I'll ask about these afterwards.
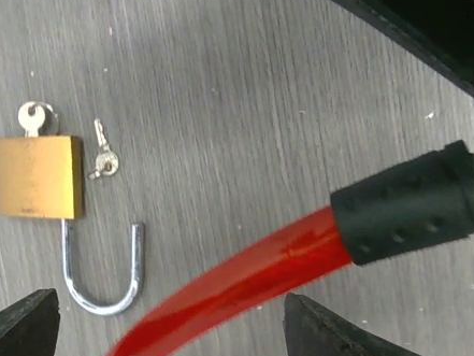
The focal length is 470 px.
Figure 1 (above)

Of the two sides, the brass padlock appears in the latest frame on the left.
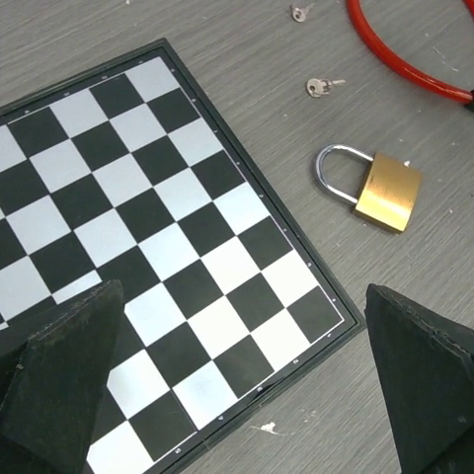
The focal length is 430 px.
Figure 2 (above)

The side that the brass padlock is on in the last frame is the right.
